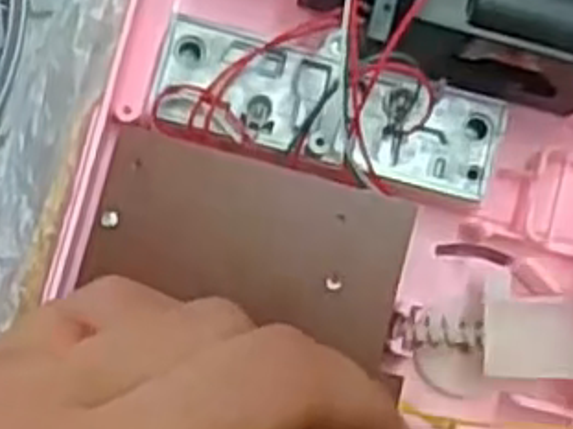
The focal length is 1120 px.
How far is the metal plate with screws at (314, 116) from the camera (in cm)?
24.6
